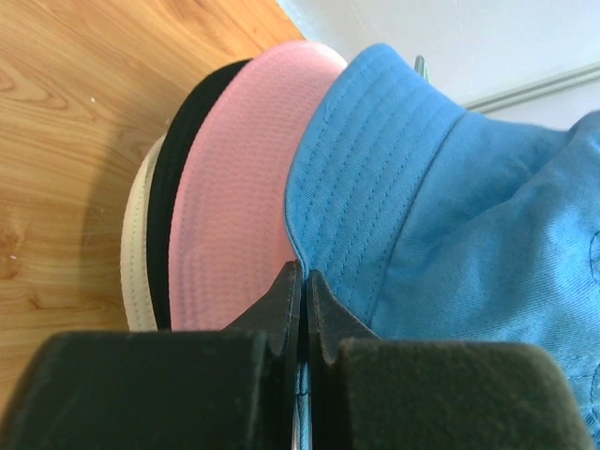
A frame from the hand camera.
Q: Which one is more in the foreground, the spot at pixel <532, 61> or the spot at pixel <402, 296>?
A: the spot at pixel <402, 296>
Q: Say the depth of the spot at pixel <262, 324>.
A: 8.5 centimeters
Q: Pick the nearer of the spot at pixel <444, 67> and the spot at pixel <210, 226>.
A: the spot at pixel <210, 226>
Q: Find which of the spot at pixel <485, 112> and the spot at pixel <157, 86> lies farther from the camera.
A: the spot at pixel <485, 112>
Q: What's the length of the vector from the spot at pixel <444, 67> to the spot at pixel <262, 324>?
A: 82.4 centimeters
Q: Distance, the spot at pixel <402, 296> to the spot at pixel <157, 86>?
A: 27.0 centimeters
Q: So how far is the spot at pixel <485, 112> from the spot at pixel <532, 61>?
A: 15.3 centimeters
